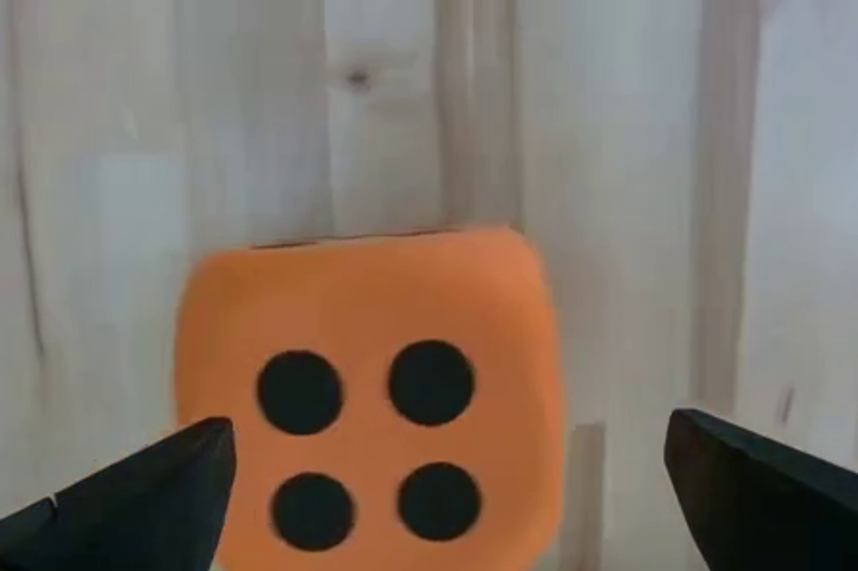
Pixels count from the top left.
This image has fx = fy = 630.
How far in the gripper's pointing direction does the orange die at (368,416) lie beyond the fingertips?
approx. 0.5 inches
